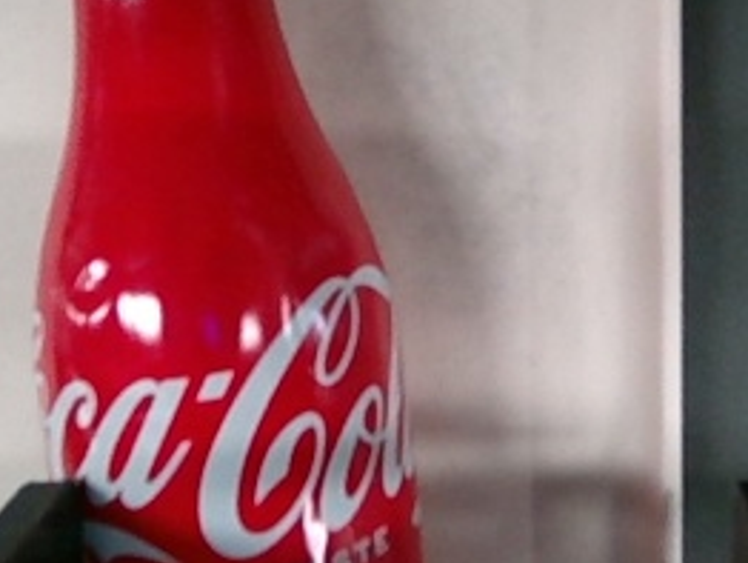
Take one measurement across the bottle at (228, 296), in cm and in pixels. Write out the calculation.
True size ≈ 4.6 cm
Edge pixels: (42, 321), (384, 277)
Apparent size = √((384 - 42)² + (321 - 277)²) = 345 px
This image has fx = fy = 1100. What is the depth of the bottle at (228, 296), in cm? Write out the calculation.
Distance = focal length · true size / apparent size = 1100 · 4.6 / 345 = 14.7 cm
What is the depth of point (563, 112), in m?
0.184
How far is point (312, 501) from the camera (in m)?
0.140
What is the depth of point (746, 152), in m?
0.184
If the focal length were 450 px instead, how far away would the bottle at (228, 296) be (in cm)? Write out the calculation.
Distance = focal length · true size / apparent size = 450 · 4.6 / 345 = 6.0 cm
